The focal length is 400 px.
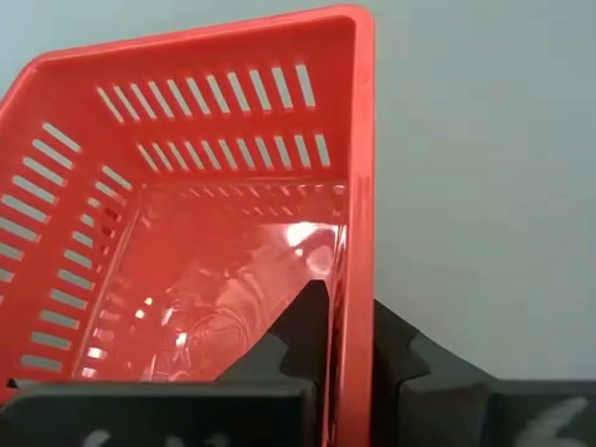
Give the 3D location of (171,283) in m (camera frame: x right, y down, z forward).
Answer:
(-0.053, 0.025, 0.167)

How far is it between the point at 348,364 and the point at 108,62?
0.443 feet

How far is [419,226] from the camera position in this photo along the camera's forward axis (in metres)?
0.257

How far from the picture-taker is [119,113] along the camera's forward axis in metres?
0.163

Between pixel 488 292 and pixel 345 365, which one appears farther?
pixel 488 292

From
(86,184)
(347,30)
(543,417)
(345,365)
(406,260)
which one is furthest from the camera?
(406,260)

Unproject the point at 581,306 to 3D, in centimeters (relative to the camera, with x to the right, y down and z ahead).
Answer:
(18.3, 5.3, 25.8)

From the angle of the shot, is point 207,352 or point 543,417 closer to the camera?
point 543,417

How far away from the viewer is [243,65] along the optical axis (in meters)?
0.138

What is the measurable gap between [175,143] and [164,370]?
0.304 ft

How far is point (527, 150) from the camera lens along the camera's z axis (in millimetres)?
263

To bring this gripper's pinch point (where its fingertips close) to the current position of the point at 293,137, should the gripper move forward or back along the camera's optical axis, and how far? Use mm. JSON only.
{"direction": "forward", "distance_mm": 50}

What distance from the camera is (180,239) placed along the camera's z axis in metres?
0.175

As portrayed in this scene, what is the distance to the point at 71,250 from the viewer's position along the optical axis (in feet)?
0.529

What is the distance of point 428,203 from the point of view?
258 mm

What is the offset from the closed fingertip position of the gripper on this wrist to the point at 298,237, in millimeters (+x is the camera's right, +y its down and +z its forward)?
(-9, -14, 54)

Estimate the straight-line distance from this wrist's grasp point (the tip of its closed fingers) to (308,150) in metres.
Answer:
0.073

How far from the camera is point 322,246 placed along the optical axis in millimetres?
160

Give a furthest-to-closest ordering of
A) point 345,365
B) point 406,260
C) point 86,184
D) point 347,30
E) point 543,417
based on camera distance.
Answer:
point 406,260 > point 86,184 > point 347,30 > point 345,365 > point 543,417

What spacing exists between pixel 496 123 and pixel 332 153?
0.159m

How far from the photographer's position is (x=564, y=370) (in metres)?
0.256

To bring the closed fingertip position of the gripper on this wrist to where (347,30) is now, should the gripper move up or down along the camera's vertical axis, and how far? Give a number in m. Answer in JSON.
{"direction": "up", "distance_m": 0.078}

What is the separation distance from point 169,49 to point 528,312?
25.5 cm

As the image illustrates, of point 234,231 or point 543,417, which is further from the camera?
point 234,231

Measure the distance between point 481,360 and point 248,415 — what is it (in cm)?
26.0

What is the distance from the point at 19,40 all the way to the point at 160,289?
0.676 feet

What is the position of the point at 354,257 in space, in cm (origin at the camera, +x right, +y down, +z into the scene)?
(1.1, 0.7, 8.2)
